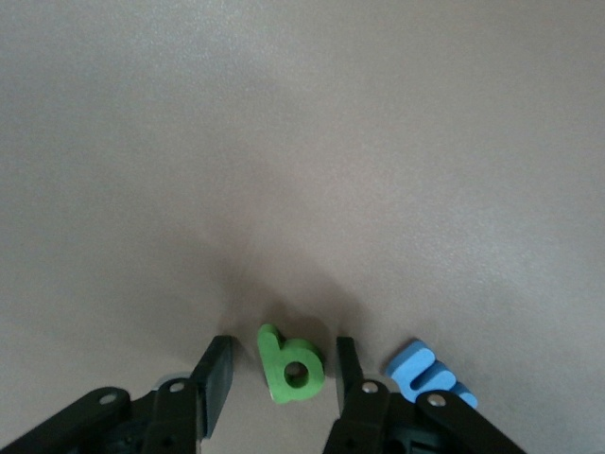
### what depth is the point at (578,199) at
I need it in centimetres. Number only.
14.7

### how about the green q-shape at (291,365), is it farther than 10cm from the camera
yes

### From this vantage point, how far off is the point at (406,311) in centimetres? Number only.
15.4

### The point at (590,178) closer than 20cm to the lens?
yes

